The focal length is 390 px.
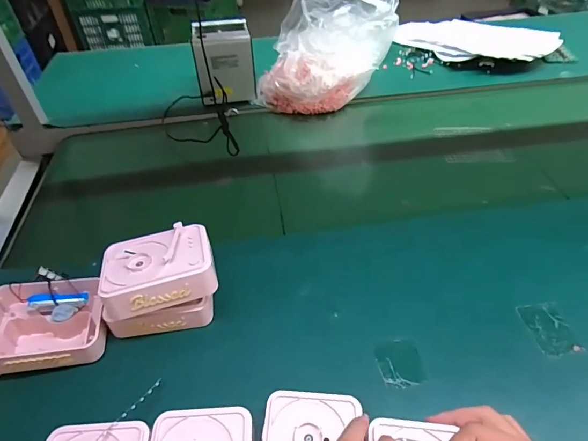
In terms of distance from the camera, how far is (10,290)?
47.7 cm

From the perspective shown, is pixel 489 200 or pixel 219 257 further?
pixel 489 200

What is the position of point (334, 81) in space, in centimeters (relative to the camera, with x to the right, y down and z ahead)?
(8.8, -30.1, 84.1)

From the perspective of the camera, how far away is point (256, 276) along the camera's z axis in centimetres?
57.0

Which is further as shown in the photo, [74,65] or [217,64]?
[74,65]

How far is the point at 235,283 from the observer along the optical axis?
1.825 ft

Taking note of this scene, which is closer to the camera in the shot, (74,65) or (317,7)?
(317,7)

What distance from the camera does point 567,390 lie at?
446 millimetres

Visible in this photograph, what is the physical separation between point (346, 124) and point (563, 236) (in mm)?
491

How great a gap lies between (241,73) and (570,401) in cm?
81.0

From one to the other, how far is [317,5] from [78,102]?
0.606 meters

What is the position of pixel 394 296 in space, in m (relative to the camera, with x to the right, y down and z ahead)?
(0.139, 0.106, 0.537)

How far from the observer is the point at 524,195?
716 mm

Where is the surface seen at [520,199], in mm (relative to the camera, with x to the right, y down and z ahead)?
(415, -38, 713)

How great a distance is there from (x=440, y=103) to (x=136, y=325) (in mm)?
793

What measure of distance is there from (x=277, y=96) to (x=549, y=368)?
721 millimetres

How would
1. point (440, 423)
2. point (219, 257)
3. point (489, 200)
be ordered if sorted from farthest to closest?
point (489, 200), point (219, 257), point (440, 423)

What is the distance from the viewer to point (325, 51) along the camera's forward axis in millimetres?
830

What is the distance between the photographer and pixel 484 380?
451 millimetres

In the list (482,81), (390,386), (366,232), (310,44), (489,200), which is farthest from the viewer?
(482,81)

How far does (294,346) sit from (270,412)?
0.417 ft

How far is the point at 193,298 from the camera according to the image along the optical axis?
45.4 centimetres

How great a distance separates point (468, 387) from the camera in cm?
44.5
